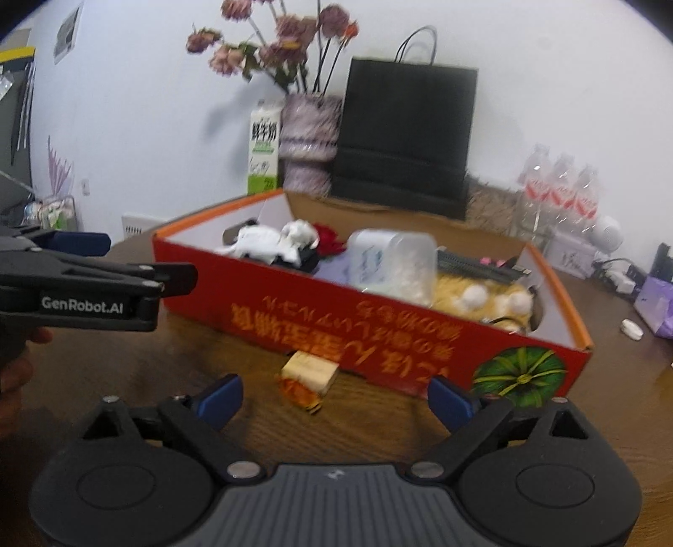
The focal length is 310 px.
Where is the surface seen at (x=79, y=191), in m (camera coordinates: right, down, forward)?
(-1.376, -0.599, 1.160)

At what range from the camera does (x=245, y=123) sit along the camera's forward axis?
0.733 meters

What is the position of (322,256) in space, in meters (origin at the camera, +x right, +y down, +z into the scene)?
(-0.018, -0.057, 0.374)

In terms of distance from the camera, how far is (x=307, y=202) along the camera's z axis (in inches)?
16.12

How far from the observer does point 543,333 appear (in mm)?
211

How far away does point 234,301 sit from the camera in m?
0.216

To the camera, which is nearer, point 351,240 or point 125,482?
point 125,482

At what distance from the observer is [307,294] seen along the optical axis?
0.189 m

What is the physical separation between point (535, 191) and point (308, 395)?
59.7cm

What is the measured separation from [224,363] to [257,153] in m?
0.595

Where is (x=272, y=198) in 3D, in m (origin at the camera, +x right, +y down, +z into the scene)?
(-0.084, -0.136, 0.385)

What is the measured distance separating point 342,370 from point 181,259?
0.147 metres

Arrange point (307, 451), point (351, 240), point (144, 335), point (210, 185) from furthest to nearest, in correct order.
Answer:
point (210, 185) > point (351, 240) > point (144, 335) > point (307, 451)

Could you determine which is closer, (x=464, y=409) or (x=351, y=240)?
(x=464, y=409)

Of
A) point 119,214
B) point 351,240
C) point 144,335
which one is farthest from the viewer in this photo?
point 119,214

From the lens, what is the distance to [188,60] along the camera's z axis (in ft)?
2.234

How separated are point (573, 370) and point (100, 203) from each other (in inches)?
66.79

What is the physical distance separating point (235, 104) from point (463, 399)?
910 millimetres

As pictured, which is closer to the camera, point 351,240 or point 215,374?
point 215,374

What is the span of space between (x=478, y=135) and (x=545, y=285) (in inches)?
18.94

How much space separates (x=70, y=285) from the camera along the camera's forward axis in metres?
0.082

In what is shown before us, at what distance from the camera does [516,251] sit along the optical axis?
1.100 ft

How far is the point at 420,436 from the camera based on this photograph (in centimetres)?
17.5
